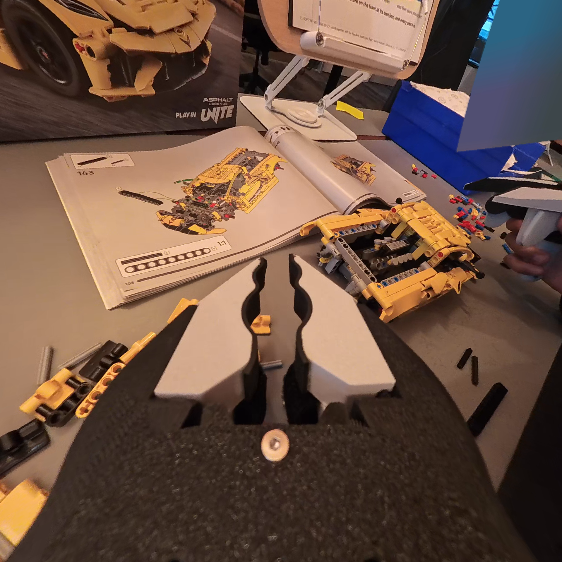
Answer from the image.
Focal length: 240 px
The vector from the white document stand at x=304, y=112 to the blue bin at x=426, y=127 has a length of 26.9 centimetres.
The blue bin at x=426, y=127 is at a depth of 51.4 centimetres.
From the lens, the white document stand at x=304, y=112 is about 49.5 centimetres away.
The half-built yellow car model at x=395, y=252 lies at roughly 24.9 centimetres from the camera.
